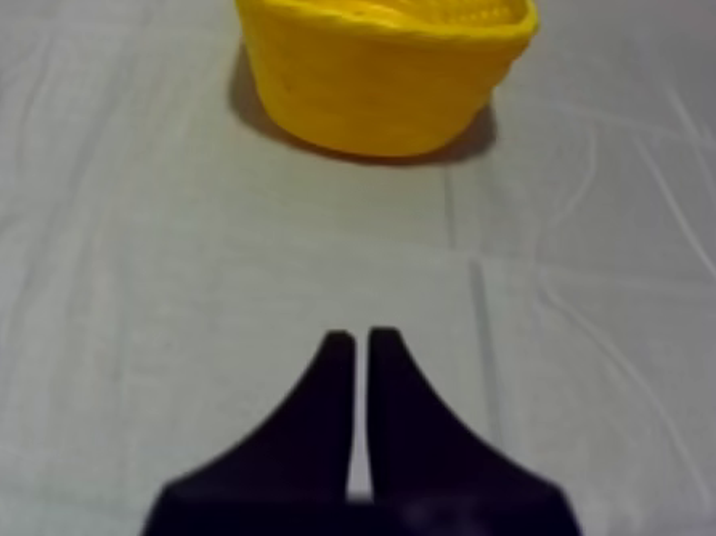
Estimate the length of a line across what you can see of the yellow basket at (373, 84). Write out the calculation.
Real size ≈ 16.0 cm
Edge pixels: (244, 45), (527, 45)
Size in pixels = 527 - 244 = 283 px
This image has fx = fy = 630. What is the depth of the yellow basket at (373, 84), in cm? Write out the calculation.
Distance = focal length × real size / size in pixels = 630 × 16.0 / 283 = 35.6 cm
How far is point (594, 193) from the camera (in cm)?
41.7
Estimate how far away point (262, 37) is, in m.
0.320
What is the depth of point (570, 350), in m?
0.326
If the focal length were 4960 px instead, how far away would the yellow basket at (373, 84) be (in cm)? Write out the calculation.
Distance = focal length × real size / size in pixels = 4960 × 16.0 / 283 = 280.4 cm
